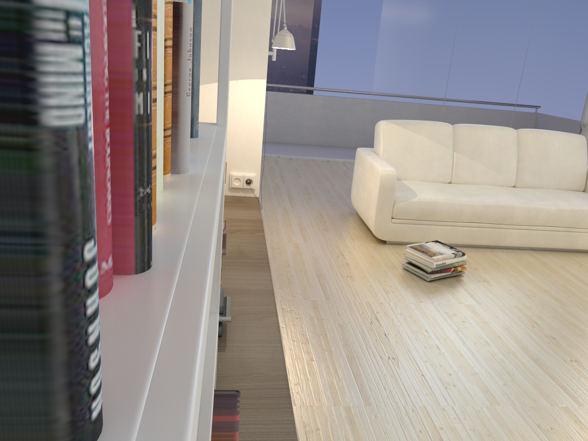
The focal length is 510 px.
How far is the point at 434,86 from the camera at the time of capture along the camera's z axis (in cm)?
663

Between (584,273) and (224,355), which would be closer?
(224,355)

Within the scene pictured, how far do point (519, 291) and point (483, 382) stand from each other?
1.16 meters

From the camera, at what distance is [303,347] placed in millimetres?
2335

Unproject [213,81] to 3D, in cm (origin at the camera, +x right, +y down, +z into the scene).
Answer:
(-60, -105, 383)

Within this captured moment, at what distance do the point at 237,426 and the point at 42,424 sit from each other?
1215 millimetres

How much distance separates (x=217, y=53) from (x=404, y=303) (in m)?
2.27

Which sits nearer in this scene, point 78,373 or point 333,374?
point 78,373

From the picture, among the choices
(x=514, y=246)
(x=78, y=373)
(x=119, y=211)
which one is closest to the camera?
(x=78, y=373)

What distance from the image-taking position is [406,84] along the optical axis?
21.6 feet

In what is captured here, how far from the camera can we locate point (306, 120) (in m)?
7.68

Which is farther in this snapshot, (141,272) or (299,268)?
(299,268)

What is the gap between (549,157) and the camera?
433 cm

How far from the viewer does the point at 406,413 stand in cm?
195

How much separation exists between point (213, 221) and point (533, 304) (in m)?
2.95

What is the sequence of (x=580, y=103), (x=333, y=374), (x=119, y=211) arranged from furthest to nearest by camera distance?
(x=580, y=103) > (x=333, y=374) > (x=119, y=211)

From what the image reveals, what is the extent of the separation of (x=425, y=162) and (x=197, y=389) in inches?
163

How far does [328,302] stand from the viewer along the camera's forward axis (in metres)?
2.79

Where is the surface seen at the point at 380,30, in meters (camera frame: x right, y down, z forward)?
(1.08, -2.36, 6.34)

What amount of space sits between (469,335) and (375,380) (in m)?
0.71

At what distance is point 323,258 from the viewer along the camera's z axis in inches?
135

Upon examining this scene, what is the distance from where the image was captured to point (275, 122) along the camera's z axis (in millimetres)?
7639

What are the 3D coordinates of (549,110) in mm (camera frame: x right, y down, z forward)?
(3458, -1490, 6898)
